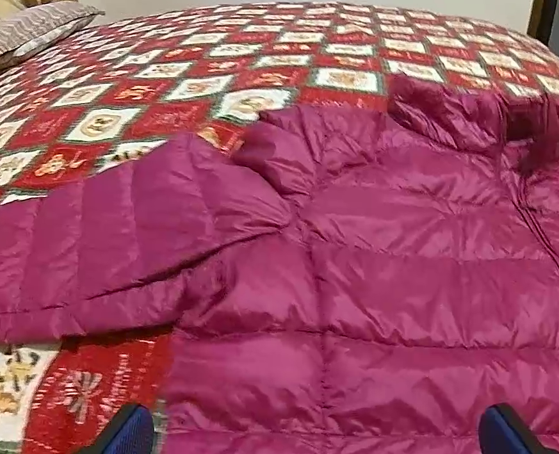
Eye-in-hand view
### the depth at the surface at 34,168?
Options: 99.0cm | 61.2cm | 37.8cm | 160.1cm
37.8cm

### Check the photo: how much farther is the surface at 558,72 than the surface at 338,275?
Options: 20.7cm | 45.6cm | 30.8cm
45.6cm

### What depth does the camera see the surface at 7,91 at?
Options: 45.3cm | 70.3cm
70.3cm

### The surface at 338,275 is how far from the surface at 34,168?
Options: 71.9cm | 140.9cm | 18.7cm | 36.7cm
36.7cm

